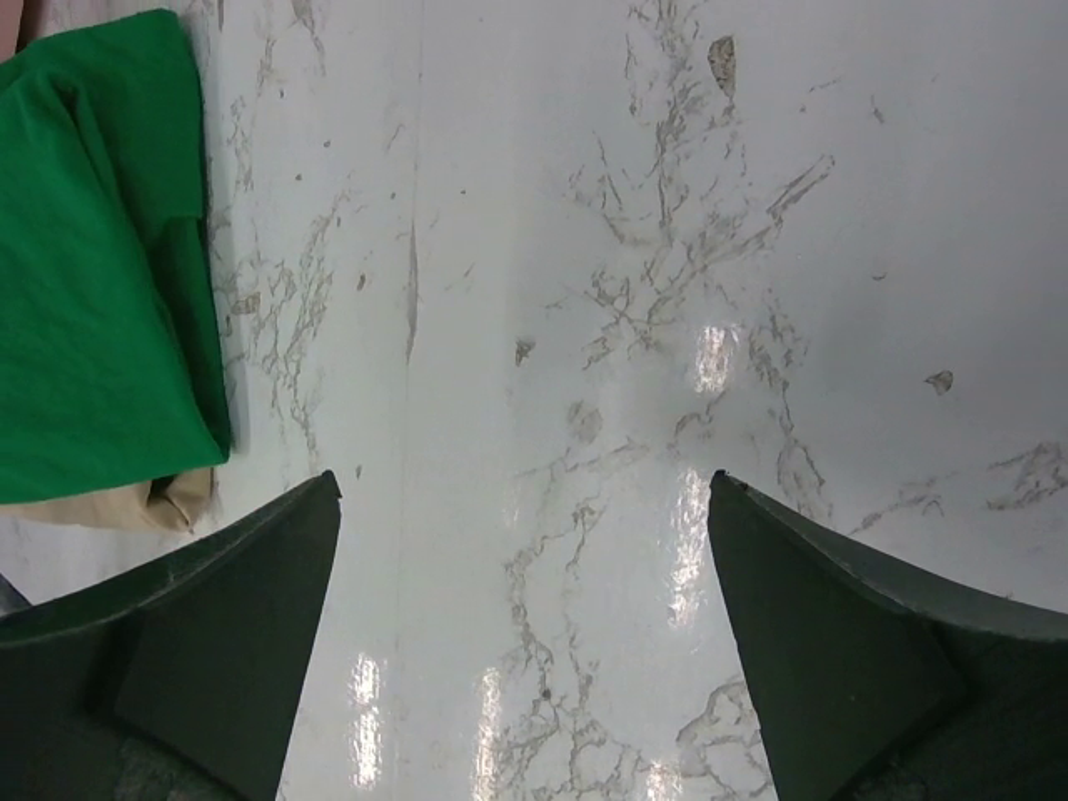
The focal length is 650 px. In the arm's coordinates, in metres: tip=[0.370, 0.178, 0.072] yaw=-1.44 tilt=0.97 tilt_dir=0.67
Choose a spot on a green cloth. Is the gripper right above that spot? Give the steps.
Green cloth: at (112, 396)
Going straight down, the gripper lands at: (638, 458)
Gap right in the picture ≈ -0.272 m
Gap up in the picture ≈ 0.012 m
Picture right, in the arm's axes = (cos(yaw), sin(yaw)) = (cos(-1.44), sin(-1.44)) = (0.130, -0.991)
Picture up, in the arm's axes = (-sin(yaw), cos(yaw)) = (0.991, 0.130)
Move = gap right * picture right + gap up * picture up = -0.272 * (0.130, -0.991) + 0.012 * (0.991, 0.130) = (-0.023, 0.271) m
Goal = tip + move = (0.370, 0.178) + (-0.023, 0.271) = (0.347, 0.449) m
Length of the move = sqrt((-0.023)^2 + 0.271^2) = 0.272 m
Lined up (within 0.02 m)? 0.272 >= 0.02, so no
